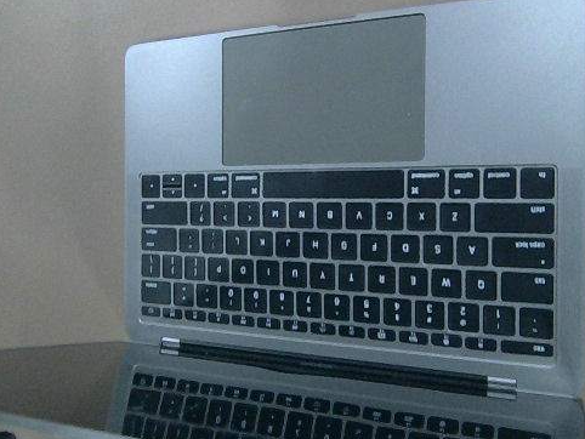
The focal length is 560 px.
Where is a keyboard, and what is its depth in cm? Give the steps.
Pixel: (427, 260)
Endpoints: (347, 170), (347, 342)
Size in the image = 342 − 170 = 172 px
True size ≈ 10.5 cm
Depth = focal length × true size ÷ size in the image = 560 × 10.5 ÷ 172 = 34.2 cm
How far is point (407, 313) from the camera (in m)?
0.326
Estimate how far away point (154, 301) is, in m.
0.397
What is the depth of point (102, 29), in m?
0.425
